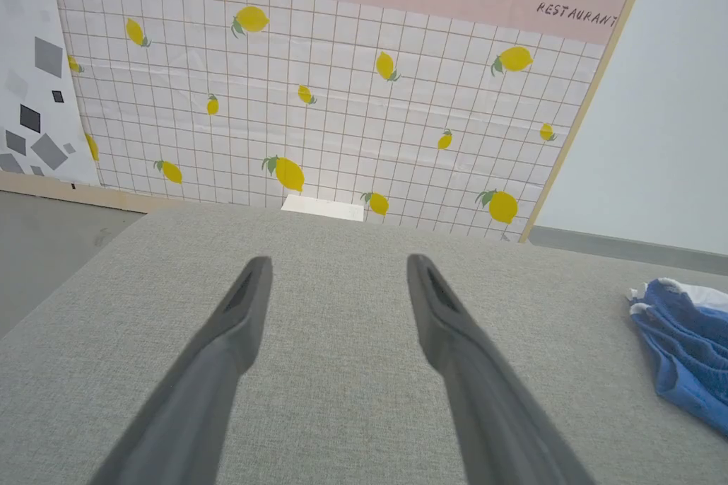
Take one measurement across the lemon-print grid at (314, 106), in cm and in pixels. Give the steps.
Actual size ~ 121.5 cm
Edges: (76, 77), (564, 138)
Size in the image = sqrt((564 - 76)**2 + (138 - 77)**2) = 492 px
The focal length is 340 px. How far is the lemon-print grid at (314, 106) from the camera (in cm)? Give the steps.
Depth = focal length * actual size / size in the image = 340 * 121.5 / 492 = 84.0 cm
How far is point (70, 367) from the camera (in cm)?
23.9
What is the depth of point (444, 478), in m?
0.20
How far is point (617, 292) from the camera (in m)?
0.37
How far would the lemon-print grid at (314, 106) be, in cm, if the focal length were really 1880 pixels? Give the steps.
Depth = focal length * actual size / size in the image = 1880 * 121.5 / 492 = 464.3 cm
